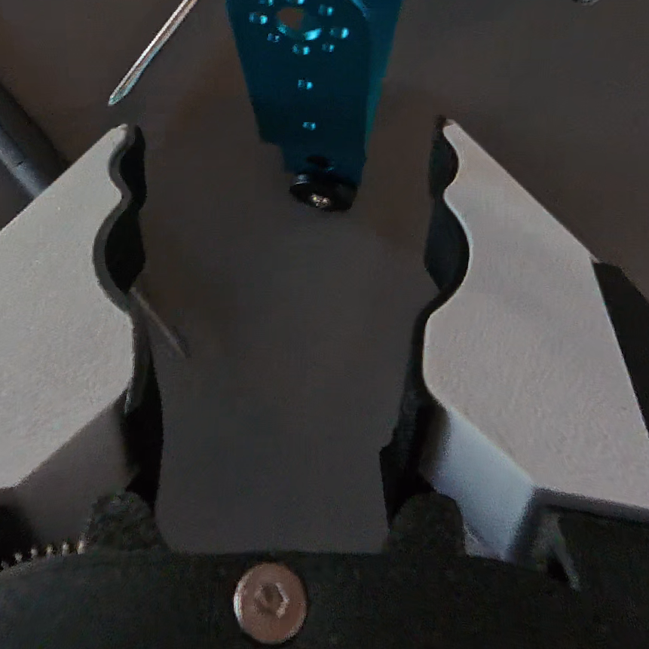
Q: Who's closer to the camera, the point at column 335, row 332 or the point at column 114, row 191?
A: The point at column 114, row 191.
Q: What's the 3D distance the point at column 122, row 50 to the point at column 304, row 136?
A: 4.1 in.
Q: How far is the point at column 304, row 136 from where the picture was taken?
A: 5.3 in.
